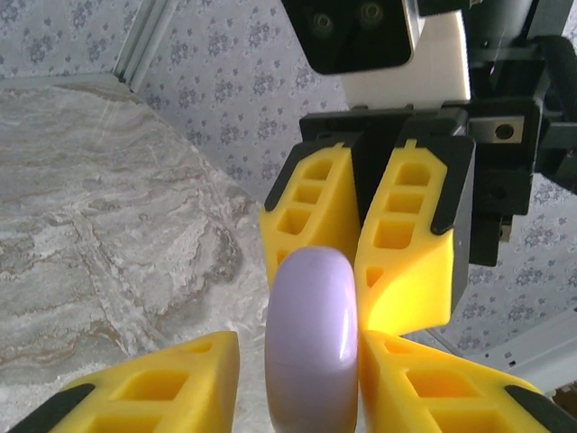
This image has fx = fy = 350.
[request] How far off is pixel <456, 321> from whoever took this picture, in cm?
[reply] Around 75.6 centimeters
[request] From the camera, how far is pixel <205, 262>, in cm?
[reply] Around 50.5 centimeters
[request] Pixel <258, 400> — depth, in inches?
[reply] Around 16.2 inches
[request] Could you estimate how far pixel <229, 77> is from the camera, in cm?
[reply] Around 69.7 centimeters
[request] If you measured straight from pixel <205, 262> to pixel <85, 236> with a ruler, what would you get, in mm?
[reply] Around 157 millimeters
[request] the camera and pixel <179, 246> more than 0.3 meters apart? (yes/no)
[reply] Yes
